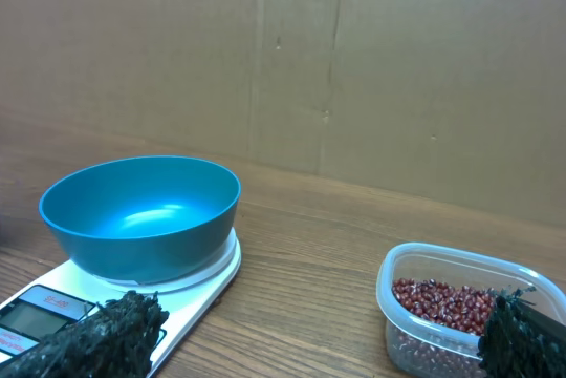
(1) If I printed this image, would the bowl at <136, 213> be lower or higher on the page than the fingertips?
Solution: In the image, the bowl at <136, 213> appears higher than the fingertips.
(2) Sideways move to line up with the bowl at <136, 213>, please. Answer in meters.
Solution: Should be 0.215 meters left.
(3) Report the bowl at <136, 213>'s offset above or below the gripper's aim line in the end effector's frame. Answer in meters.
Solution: Shift 0.114 meters down.
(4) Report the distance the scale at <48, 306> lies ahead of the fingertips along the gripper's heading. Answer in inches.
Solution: Estimated 5.7 inches.
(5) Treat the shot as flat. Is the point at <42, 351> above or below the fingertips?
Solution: In the shot, the point at <42, 351> is below the fingertips.
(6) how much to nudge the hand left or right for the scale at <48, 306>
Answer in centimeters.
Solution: Roughly 23.7 centimeters left for the scale at <48, 306>.
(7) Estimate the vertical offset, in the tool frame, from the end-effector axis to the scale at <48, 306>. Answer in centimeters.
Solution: Shift 13.9 centimeters down.
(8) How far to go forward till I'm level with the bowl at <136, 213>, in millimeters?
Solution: Around 261 millimeters to go.
